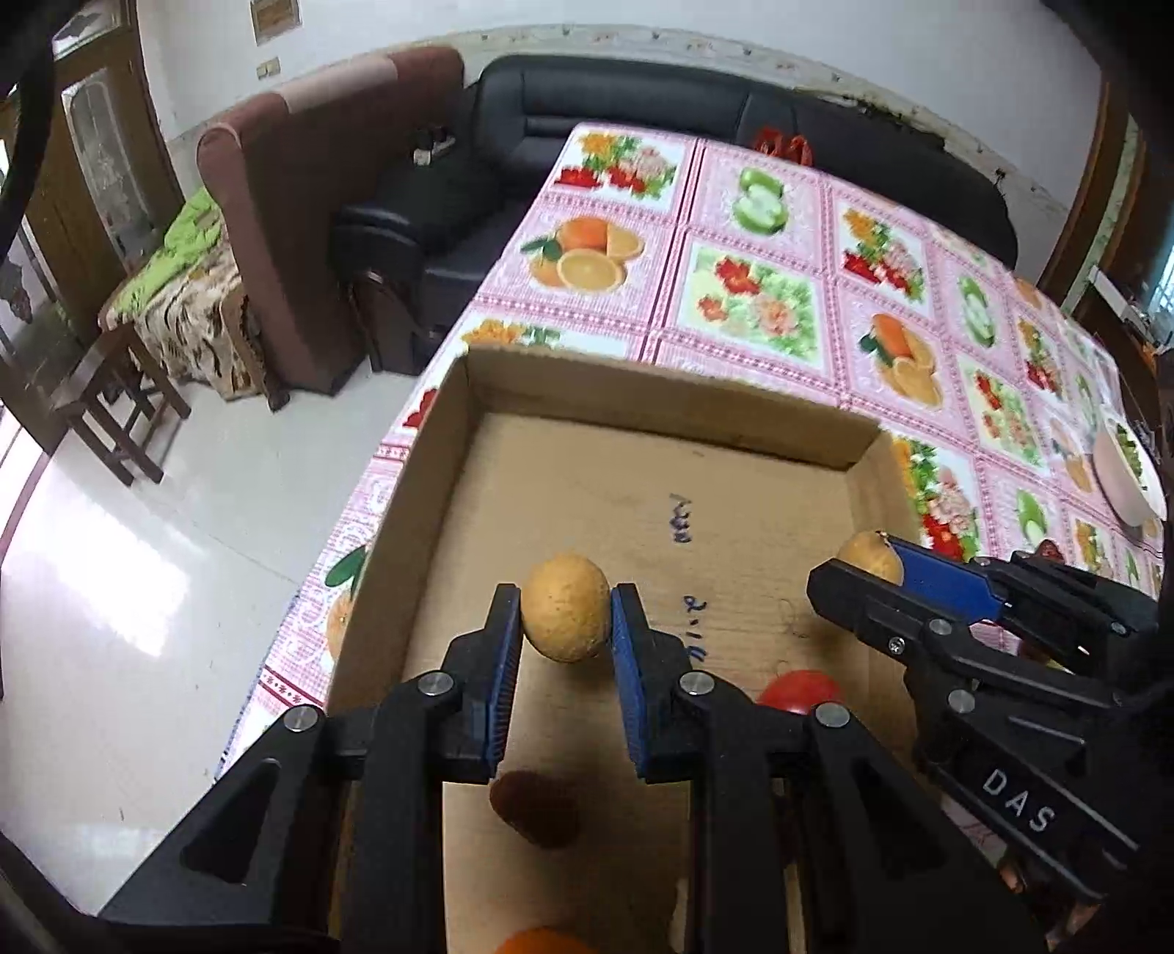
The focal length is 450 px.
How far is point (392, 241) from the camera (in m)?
0.925
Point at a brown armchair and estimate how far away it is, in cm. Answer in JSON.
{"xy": [307, 147], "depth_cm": 72.6}
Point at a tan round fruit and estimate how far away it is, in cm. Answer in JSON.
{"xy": [564, 591], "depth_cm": 10.8}
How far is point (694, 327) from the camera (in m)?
0.255
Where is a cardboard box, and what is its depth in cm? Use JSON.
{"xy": [540, 455], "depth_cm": 20.2}
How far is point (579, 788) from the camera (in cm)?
12.8
